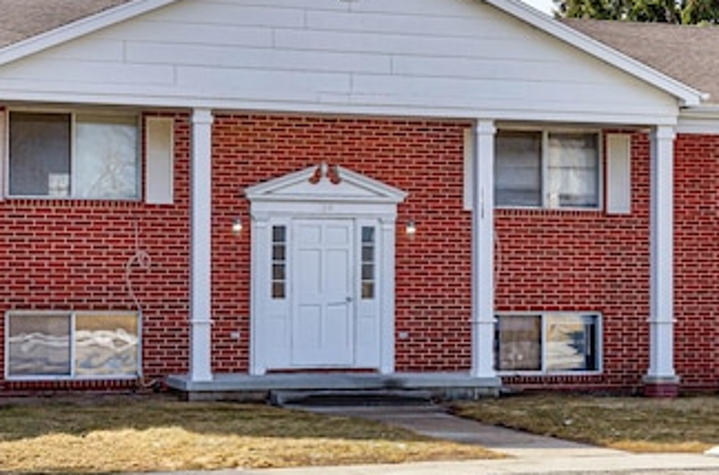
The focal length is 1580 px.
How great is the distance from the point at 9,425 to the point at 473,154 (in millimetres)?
8031

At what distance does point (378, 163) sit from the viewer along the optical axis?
22.6m

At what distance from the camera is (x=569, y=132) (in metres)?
23.7

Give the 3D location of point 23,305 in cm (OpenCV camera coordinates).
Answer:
(-454, 91, 2111)

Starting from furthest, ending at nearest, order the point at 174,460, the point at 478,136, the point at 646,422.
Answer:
the point at 478,136, the point at 646,422, the point at 174,460

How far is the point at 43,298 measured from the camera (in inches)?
836

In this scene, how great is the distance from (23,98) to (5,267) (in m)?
2.41

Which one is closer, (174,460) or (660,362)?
(174,460)

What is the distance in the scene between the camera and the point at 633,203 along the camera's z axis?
23842mm

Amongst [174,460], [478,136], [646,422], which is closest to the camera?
[174,460]

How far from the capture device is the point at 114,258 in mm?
21580

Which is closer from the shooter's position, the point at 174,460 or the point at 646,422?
the point at 174,460

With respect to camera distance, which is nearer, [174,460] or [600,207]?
[174,460]

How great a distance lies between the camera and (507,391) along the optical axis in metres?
22.7

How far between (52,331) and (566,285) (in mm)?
7600

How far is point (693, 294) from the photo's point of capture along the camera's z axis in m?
23.9

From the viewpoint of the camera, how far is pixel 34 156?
21.4 metres

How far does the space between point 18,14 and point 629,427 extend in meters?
11.4

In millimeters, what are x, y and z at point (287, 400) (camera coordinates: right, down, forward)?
(-955, 2161, 20834)

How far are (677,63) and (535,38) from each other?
4.83 metres

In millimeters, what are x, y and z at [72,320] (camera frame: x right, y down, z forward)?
(-3942, 1140, 21486)

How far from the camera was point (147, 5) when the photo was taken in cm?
2046

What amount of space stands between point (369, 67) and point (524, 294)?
4290 mm
